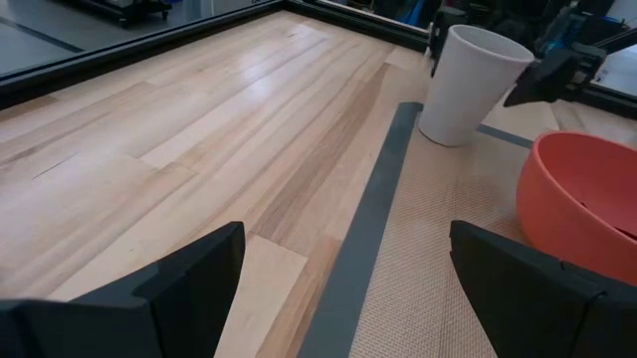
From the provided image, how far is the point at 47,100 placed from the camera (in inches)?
11.27

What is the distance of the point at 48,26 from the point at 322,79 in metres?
2.947

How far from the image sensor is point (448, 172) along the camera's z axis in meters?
0.324

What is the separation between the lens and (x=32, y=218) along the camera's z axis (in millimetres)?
200

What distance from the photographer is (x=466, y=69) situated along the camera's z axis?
0.309 metres

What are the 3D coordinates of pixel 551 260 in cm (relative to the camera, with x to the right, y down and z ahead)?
(5.5, 1.9, 7.7)

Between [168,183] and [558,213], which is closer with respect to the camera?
[558,213]

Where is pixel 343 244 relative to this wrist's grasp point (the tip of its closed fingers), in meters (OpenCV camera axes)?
(0.006, 0.026, 0.122)

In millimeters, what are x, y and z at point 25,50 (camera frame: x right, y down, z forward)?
(-1892, -842, 2044)

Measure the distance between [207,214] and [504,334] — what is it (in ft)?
0.638

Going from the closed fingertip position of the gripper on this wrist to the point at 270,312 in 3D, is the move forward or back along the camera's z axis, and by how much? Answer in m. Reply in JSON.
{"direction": "forward", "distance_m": 0.075}

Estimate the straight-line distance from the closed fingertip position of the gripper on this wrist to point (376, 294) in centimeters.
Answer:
11.3

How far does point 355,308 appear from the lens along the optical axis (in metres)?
0.196

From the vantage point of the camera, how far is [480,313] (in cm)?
9.1

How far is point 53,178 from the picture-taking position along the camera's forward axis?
22.5 cm

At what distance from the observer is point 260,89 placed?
1.242 ft

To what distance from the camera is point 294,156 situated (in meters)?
0.295

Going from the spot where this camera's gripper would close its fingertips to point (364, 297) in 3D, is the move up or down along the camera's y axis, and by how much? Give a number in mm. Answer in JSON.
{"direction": "down", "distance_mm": 54}

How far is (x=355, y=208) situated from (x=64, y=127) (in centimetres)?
25.1

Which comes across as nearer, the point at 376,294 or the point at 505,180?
the point at 376,294

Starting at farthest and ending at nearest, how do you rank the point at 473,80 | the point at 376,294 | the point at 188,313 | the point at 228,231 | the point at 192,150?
the point at 473,80 > the point at 192,150 > the point at 376,294 > the point at 228,231 > the point at 188,313

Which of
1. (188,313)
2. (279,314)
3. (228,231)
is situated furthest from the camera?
(279,314)

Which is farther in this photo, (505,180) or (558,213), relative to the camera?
(505,180)

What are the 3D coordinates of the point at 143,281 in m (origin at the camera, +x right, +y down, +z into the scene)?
(-0.036, 0.020, 0.065)

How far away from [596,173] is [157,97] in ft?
1.376

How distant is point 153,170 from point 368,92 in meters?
0.286

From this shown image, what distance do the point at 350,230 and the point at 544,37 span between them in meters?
0.317
